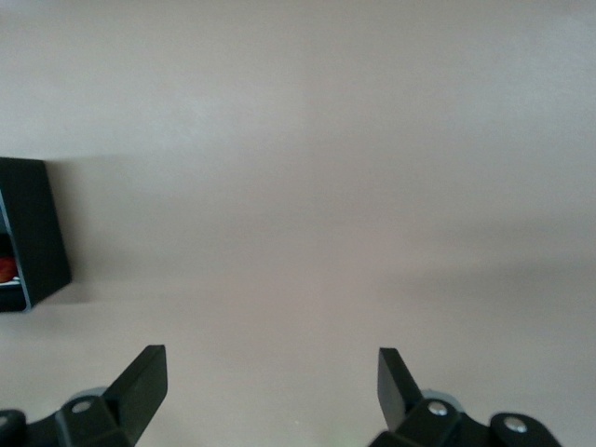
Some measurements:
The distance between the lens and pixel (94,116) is 57.9 centimeters.
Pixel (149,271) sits 62.3 centimeters from the camera.
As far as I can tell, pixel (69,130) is 58.9 centimeters from the camera.
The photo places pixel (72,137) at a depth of 59.0 centimeters.
